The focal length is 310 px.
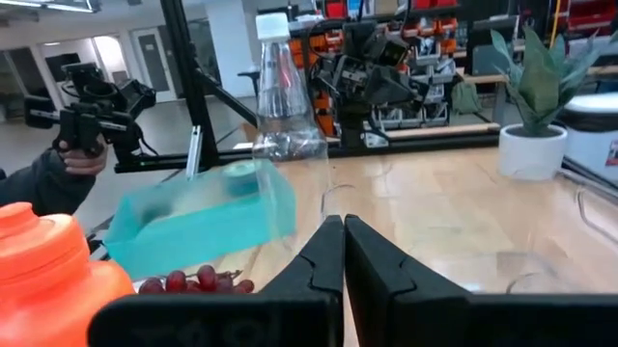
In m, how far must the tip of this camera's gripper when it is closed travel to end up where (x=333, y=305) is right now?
0.071

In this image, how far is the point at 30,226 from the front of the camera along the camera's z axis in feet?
0.565

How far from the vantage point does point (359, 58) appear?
560mm

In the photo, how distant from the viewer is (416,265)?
0.070m

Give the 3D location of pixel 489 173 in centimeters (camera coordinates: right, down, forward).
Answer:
(31.7, -0.3, 55.9)

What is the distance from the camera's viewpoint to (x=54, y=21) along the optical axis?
13.411 ft

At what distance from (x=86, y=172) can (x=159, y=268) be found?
44.2cm

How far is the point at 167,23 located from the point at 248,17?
4.203 m

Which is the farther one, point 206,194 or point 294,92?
point 206,194

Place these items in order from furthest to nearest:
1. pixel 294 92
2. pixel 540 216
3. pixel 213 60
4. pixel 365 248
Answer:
1. pixel 213 60
2. pixel 540 216
3. pixel 294 92
4. pixel 365 248

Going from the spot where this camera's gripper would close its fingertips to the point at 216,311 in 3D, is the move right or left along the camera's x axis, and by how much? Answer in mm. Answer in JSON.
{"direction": "left", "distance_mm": 21}

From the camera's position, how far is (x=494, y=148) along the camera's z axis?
657 millimetres

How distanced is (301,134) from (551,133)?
457 millimetres

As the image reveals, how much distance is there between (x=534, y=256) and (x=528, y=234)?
0.045m

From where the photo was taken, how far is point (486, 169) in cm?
57.7

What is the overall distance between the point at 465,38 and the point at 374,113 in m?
1.759

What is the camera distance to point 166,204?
55.9 centimetres

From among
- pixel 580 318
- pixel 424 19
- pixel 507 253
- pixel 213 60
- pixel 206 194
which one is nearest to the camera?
pixel 580 318

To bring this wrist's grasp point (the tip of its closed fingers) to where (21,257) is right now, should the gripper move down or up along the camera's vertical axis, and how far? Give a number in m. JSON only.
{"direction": "down", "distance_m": 0.025}

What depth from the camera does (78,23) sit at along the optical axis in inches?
163.02

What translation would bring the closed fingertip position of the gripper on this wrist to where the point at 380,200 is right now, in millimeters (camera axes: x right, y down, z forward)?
(105, 24, 414)

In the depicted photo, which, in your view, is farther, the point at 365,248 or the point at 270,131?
the point at 270,131

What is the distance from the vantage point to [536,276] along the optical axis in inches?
12.96

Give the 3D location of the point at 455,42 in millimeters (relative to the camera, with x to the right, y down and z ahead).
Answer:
(945, -872, 2055)

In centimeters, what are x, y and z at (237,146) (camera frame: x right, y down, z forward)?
(-20.7, -8.0, 88.3)

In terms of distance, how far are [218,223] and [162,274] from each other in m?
0.100

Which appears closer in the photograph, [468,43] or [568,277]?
[568,277]
